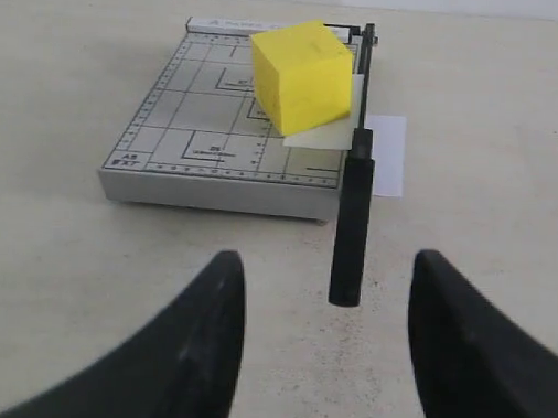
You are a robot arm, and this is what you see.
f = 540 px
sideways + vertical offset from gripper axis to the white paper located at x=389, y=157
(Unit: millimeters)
It's 53mm right and 102mm down in the gripper's frame.

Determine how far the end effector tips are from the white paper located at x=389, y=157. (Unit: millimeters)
Distance is 350mm.

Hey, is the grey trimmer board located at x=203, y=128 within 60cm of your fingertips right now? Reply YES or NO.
YES

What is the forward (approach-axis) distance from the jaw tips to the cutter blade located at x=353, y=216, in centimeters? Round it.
Something like 19cm.

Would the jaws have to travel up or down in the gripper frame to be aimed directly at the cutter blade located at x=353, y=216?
You'd move down.

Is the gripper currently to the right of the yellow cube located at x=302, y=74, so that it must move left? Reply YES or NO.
YES

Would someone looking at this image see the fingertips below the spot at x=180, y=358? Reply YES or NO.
NO.

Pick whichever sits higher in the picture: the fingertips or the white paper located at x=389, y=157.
The white paper located at x=389, y=157 is higher in the picture.

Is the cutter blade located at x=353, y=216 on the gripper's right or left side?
The answer is right.

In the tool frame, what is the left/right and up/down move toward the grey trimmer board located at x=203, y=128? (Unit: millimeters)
The gripper should go 99mm left and 68mm down.

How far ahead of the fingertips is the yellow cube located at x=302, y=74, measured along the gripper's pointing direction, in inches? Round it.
The yellow cube located at x=302, y=74 is 11in ahead.

